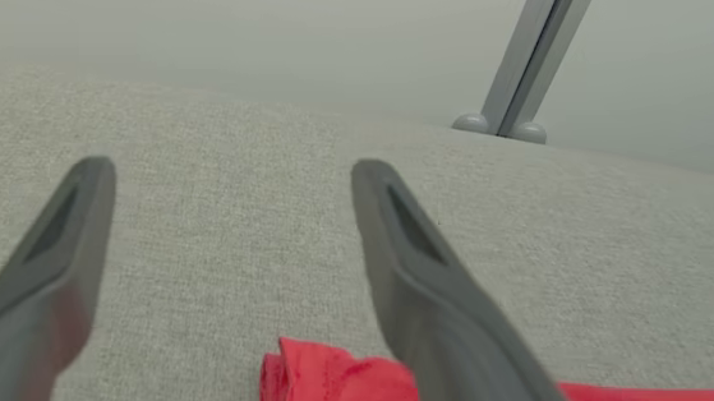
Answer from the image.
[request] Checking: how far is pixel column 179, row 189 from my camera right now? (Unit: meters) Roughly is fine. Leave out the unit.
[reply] 0.30
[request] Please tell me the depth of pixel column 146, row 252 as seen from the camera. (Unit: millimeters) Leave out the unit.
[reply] 263
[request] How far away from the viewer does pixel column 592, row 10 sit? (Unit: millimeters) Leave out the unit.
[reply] 698
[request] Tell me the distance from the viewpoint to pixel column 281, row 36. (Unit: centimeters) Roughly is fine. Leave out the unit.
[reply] 68
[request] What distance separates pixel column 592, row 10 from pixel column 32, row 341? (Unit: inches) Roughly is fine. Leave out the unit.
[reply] 29
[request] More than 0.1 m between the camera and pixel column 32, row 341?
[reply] nope
